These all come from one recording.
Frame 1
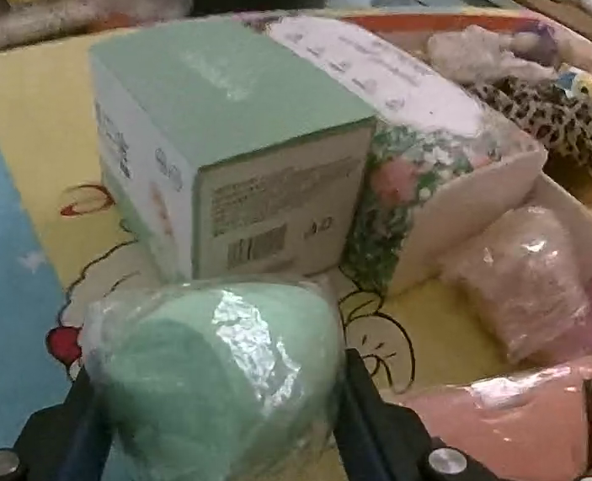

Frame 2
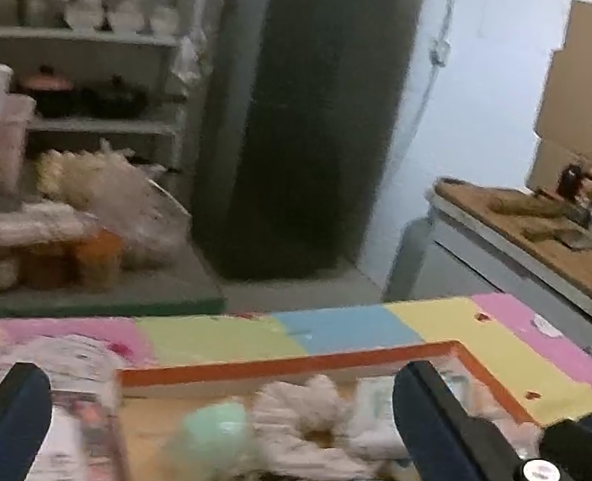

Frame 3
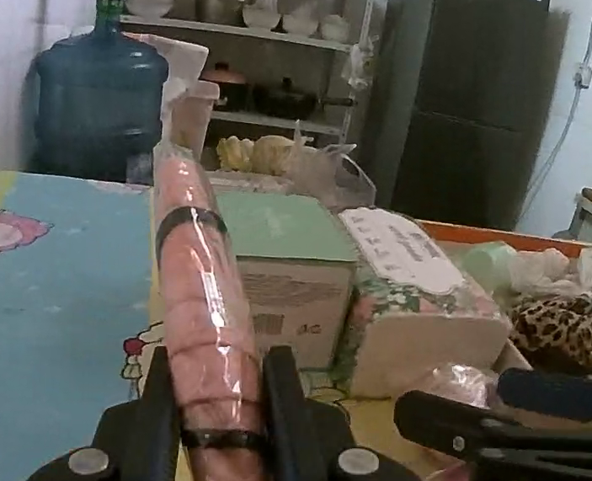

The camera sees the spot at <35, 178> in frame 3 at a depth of 17.5 in.
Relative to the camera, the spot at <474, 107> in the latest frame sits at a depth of 78.5 in.
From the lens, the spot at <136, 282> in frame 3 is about 12.6 in away.
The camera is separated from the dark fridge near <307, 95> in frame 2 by 76.2 in.
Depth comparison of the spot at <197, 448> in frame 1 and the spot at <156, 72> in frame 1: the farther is the spot at <156, 72> in frame 1.
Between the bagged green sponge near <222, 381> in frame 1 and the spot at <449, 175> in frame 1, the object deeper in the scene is the spot at <449, 175> in frame 1.
